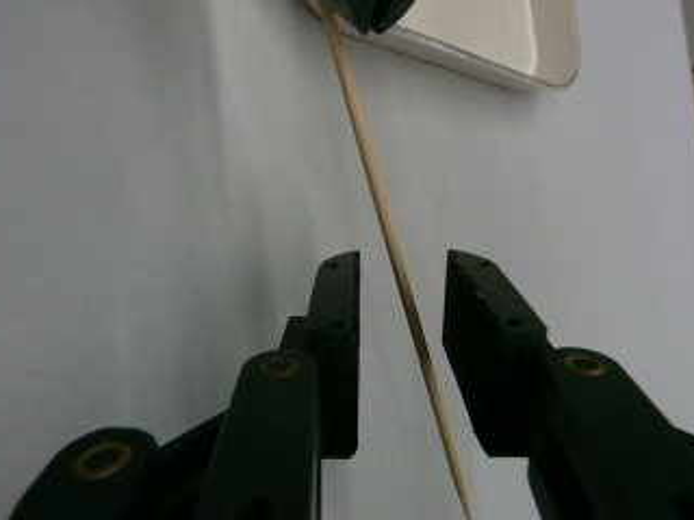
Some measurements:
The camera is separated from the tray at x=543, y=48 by 0.215 metres.
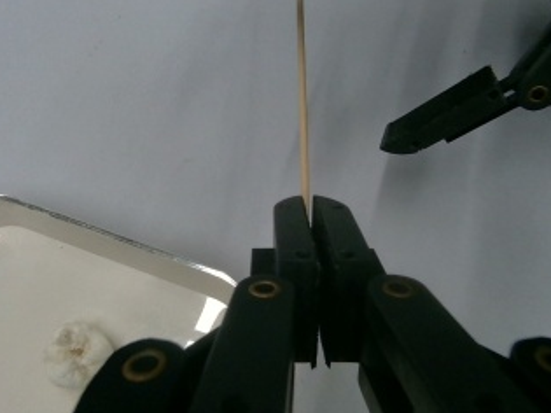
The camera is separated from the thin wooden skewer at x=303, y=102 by 0.181 metres.
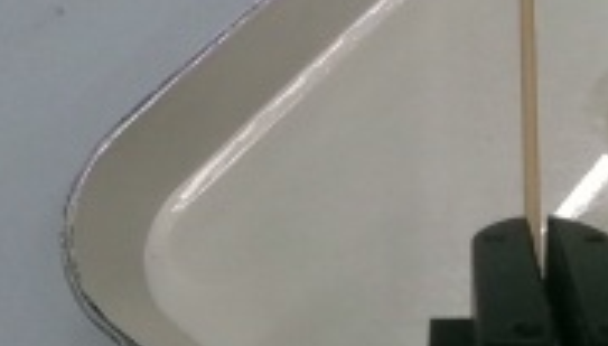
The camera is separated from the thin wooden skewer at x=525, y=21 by 0.168 metres.
